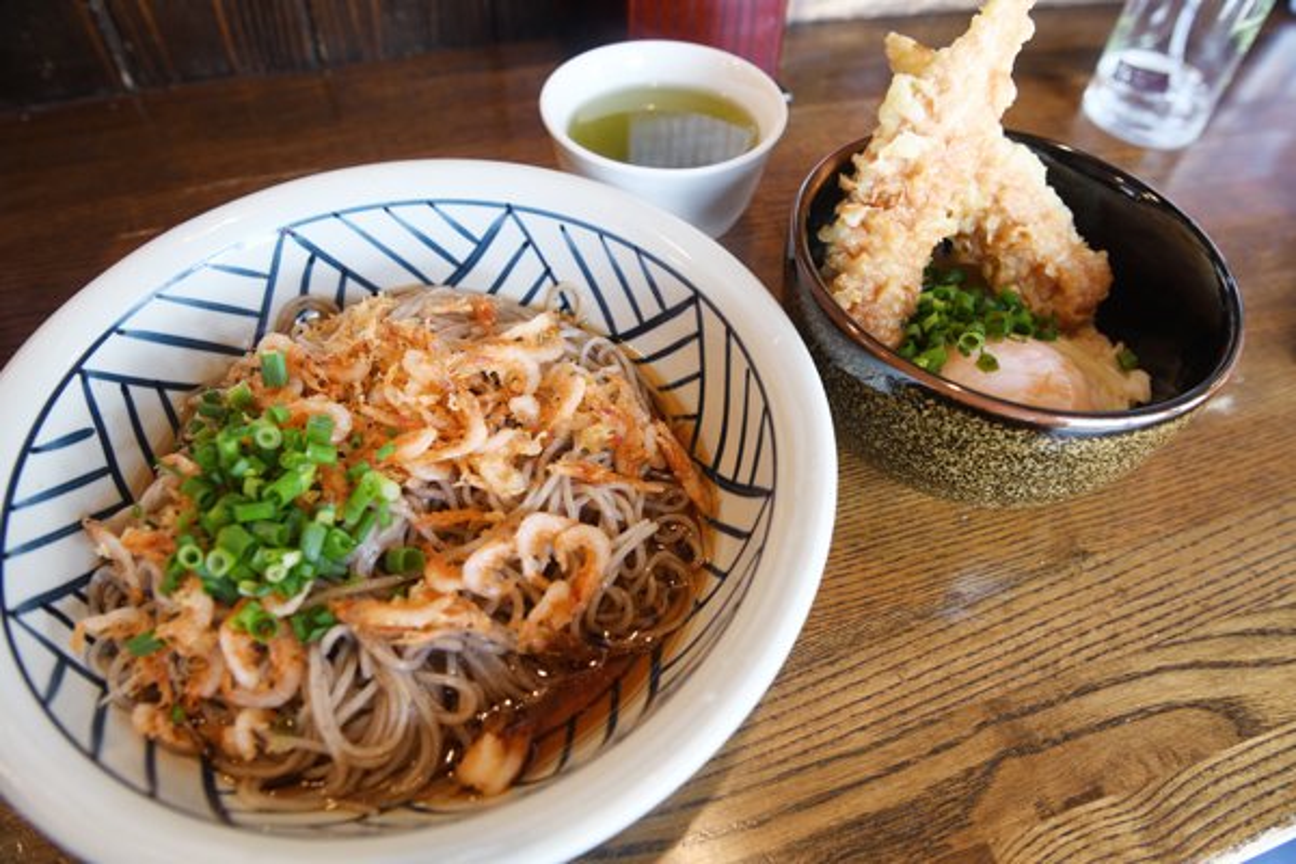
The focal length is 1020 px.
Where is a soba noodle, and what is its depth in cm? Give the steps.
Location: (428, 567)
Endpoints: (109, 692), (662, 420)
Span in the image = sqrt((662 - 109)^2 + (692 - 420)^2) = 616 px
True span ≈ 16.0 cm
Distance from the camera = focal length * true span / span in the image = 1020 * 16.0 / 616 = 26.5 cm
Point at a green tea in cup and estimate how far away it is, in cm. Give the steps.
Location: (664, 126)
Endpoints: (571, 124), (757, 130)
Span in the image = sqrt((757 - 571)^2 + (130 - 124)^2) = 186 px
True span ≈ 7.3 cm
Distance from the camera = focal length * true span / span in the image = 1020 * 7.3 / 186 = 40.0 cm
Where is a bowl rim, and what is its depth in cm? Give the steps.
Location: (994, 402)
Endpoints: (791, 247), (1236, 359)
Span in the image = sqrt((1236 - 791)^2 + (359 - 247)^2) = 459 px
True span ≈ 11.8 cm
Distance from the camera = focal length * true span / span in the image = 1020 * 11.8 / 459 = 26.2 cm
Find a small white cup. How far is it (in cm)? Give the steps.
Location: (668, 70)
Endpoints: (547, 81), (765, 160)
Span in the image = sqrt((765 - 547)^2 + (160 - 81)^2) = 232 px
True span ≈ 8.8 cm
Distance from the camera = focal length * true span / span in the image = 1020 * 8.8 / 232 = 38.7 cm
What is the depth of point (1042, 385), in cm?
29.8
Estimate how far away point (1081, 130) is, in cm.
48.1
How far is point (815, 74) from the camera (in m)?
0.502
